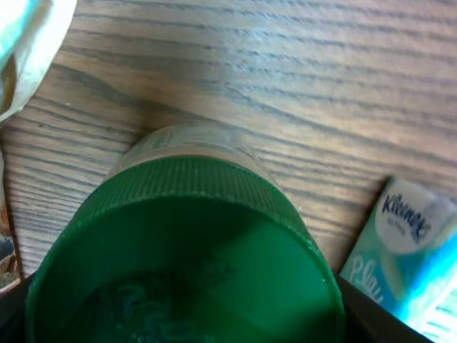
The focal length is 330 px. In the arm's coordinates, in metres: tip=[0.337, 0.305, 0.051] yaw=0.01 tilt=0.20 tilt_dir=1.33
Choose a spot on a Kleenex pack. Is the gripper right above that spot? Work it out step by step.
Kleenex pack: pixel (433, 263)
Going straight down, the gripper lands at: (195, 279)
Gap right in the picture ≈ 0.079 m
Gap up in the picture ≈ -0.002 m
Picture right, in the arm's axes = (cos(yaw), sin(yaw)) = (cos(0.01), sin(0.01)) = (1.000, 0.010)
Picture up, in the arm's axes = (-sin(yaw), cos(yaw)) = (-0.010, 1.000)
Move = gap right × picture right + gap up × picture up = 0.079 × (1.000, 0.010) + (-0.002) × (-0.010, 1.000) = (0.079, -0.001) m
Target = tip + move = (0.337, 0.305) + (0.079, -0.001) = (0.416, 0.304) m
Length of the move = √(0.079² + (-0.001)²) = 0.079 m
Lined up (within 0.02 m)? 0.079 ≥ 0.02, so no
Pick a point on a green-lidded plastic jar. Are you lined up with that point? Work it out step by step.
Green-lidded plastic jar: pixel (184, 198)
Going straight down, the gripper lands at: (195, 279)
Gap right in the picture ≈ -0.003 m
Gap up in the picture ≈ 0.034 m
Picture right, in the arm's axes = (cos(yaw), sin(yaw)) = (cos(0.01), sin(0.01)) = (1.000, 0.010)
Picture up, in the arm's axes = (-sin(yaw), cos(yaw)) = (-0.010, 1.000)
Move = gap right × picture right + gap up × picture up = -0.003 × (1.000, 0.010) + 0.034 × (-0.010, 1.000) = (-0.003, 0.034) m
Target = tip + move = (0.337, 0.305) + (-0.003, 0.034) = (0.334, 0.339) m
Length of the move = √((-0.003)² + 0.034²) = 0.034 m
Lined up (within 0.02 m)? 0.034 ≥ 0.02, so no
